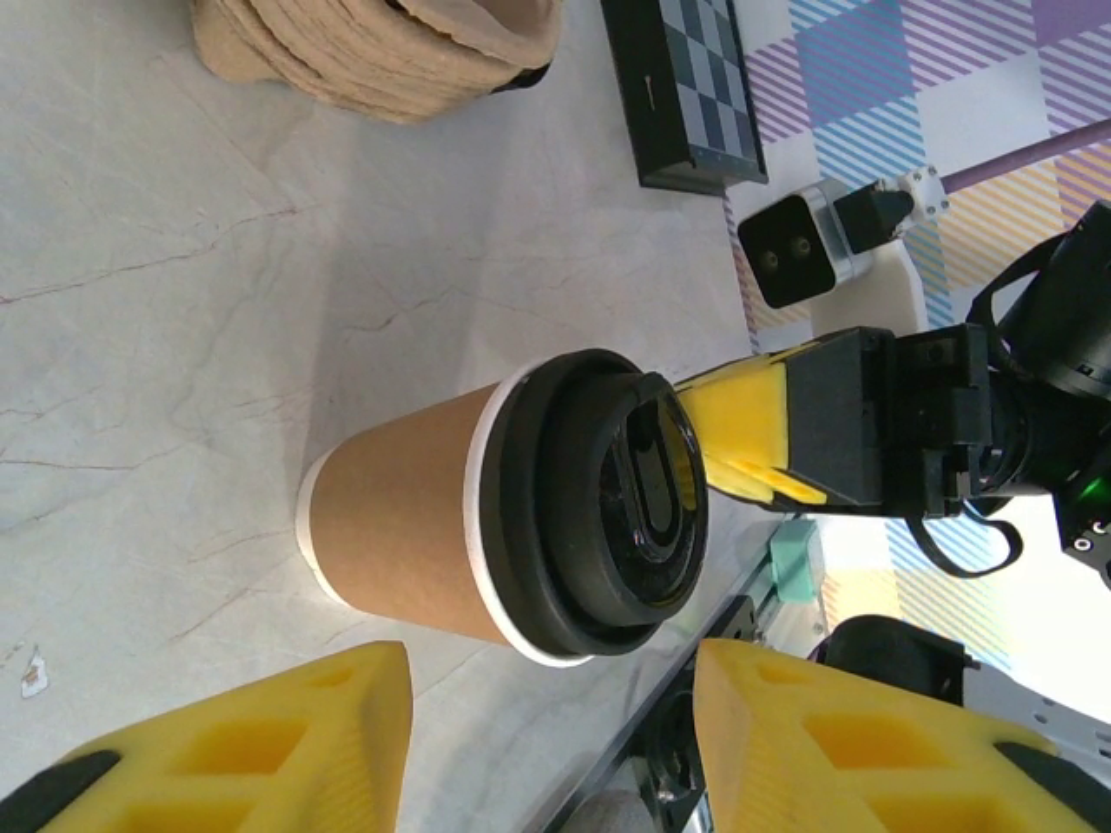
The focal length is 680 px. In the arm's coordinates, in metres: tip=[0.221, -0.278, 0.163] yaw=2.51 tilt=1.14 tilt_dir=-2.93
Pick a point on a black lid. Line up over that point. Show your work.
Black lid: pixel (592, 498)
Where the gripper would land: (76, 653)
Error right in the picture ≈ 0.059 m
Error up in the picture ≈ 0.036 m
Picture right, in the arm's axes = (cos(yaw), sin(yaw)) = (cos(2.51), sin(2.51)) = (-0.807, 0.590)
Picture up, in the arm's axes = (-sin(yaw), cos(yaw)) = (-0.590, -0.807)
Move = error right × picture right + error up × picture up = 0.059 × (-0.807, 0.590) + 0.036 × (-0.590, -0.807) = (-0.069, 0.006) m
Goal = tip + move = (0.221, -0.278) + (-0.069, 0.006) = (0.152, -0.272) m
Length of the move = √((-0.069)² + 0.006²) = 0.069 m
Lined up already (within 0.02 m)? 0.069 ≥ 0.02, so no
